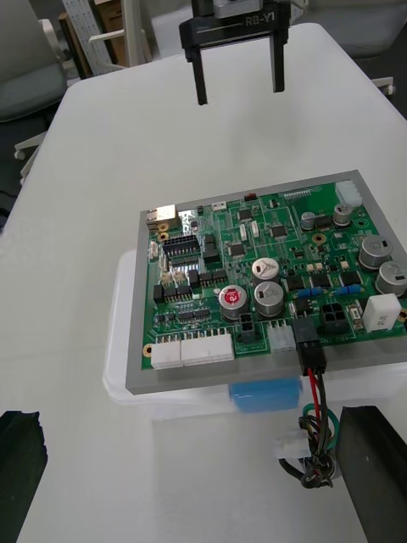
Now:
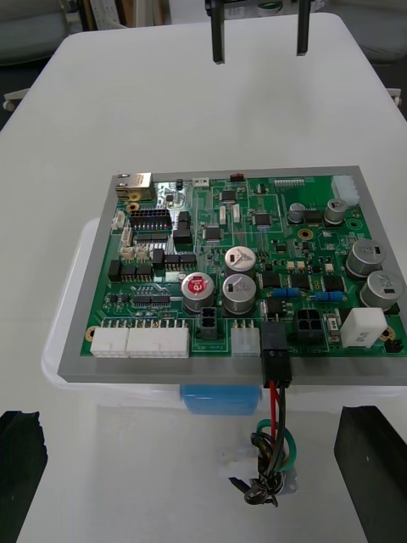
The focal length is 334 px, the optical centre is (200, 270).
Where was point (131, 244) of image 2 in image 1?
[168, 269]
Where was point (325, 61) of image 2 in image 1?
[312, 69]
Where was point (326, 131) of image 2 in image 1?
[323, 136]
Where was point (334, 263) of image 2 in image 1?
[348, 260]
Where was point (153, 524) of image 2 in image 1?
[220, 521]
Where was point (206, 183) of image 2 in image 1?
[224, 206]
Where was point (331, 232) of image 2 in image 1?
[342, 233]
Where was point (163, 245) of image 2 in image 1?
[196, 266]
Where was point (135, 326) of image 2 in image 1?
[184, 338]
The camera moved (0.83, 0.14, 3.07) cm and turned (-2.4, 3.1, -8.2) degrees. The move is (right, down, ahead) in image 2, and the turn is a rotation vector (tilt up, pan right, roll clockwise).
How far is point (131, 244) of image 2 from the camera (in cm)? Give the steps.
In image 1: (168, 269)
Lens distortion: small
Corrected for the turn = (168, 269) rotated by (2.4, -3.1, 8.2) degrees = (151, 249)
Disparity in x = 151 - 131 = 20 px
Pixels from centre = 151 - 200 = -49 px
Depth = (focal length * move right - pixels from centre * move ahead) / disparity = (334 * 0.83 - (-49) * 3.07) / 20 = (277.22 - (-150.43)) / 20 = 427.65 / 20 = 21.4 cm
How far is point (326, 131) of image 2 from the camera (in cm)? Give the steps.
In image 1: (323, 136)
Lens distortion: small
Corrected for the turn = (323, 136) rotated by (2.4, -3.1, 8.2) degrees = (323, 140)
Disparity in y = 140 - 131 = 9 px, too small to triangulate
Estimated depth ≈ 54.0 cm
